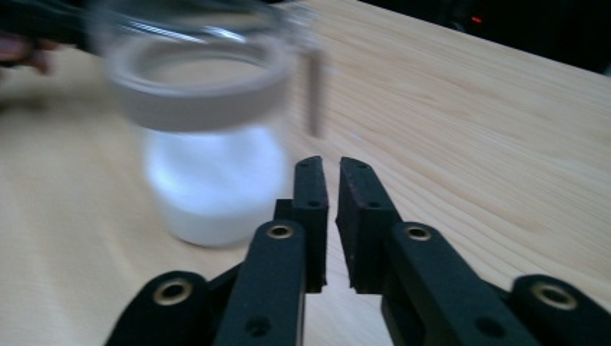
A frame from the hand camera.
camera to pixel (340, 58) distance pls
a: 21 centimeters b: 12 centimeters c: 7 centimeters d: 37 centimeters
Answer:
d: 37 centimeters
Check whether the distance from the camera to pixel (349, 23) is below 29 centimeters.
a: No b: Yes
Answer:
a: No
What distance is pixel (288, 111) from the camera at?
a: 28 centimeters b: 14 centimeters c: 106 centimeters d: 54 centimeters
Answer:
a: 28 centimeters
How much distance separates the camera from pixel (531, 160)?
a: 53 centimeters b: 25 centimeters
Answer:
b: 25 centimeters
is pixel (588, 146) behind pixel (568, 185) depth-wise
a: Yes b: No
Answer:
a: Yes
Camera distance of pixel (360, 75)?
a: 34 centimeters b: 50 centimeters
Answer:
a: 34 centimeters
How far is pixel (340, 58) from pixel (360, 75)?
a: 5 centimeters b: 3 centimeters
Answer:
a: 5 centimeters
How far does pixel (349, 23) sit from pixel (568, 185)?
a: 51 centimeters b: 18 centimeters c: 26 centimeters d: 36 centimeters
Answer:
d: 36 centimeters
